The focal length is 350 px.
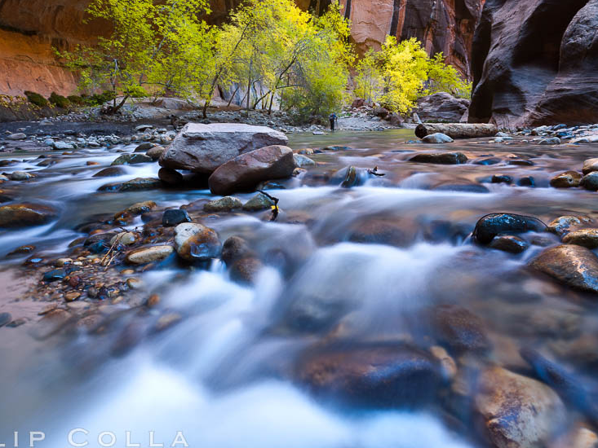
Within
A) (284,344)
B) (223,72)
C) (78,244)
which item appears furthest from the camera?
(223,72)

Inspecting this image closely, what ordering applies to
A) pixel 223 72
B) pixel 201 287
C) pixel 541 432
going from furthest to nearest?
1. pixel 223 72
2. pixel 201 287
3. pixel 541 432

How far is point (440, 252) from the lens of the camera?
2.12 meters

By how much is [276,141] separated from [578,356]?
3479mm

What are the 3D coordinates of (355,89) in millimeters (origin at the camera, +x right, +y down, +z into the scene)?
(4200, -10185, 26781)

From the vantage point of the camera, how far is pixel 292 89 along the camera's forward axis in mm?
16527

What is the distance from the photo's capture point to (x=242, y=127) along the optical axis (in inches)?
164

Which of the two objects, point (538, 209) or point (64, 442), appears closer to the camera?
point (64, 442)

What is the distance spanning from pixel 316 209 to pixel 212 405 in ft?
6.26

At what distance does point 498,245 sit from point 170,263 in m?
1.85

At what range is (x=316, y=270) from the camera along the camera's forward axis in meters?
2.07

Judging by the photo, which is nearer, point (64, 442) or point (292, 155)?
point (64, 442)

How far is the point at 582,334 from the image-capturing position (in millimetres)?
1299

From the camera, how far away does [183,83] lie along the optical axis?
12897 millimetres

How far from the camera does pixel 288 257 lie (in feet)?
7.24

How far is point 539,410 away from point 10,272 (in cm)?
254

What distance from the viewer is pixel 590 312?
1398 millimetres

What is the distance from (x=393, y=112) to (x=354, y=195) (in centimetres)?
1952

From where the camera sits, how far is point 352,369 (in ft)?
4.11

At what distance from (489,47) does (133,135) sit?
41.4 ft

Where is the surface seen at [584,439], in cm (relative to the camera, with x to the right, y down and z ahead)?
(78, 59, 98)

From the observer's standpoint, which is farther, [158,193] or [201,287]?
[158,193]

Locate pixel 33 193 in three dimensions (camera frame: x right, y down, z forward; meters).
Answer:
(-2.73, -0.32, 3.57)
